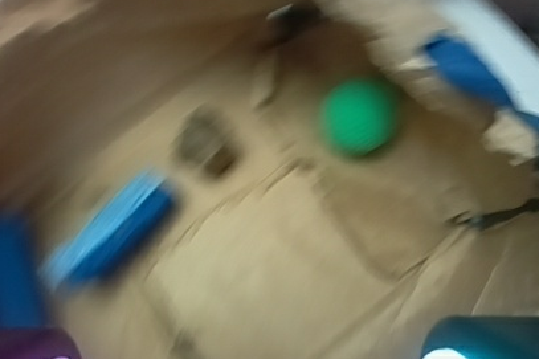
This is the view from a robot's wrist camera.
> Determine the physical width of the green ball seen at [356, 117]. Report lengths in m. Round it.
Roughly 0.04 m
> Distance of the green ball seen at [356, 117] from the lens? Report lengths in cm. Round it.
Roughly 23 cm
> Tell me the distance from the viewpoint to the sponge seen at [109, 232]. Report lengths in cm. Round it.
Roughly 21 cm
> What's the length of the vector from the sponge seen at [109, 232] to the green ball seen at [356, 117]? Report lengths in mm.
Roughly 137 mm
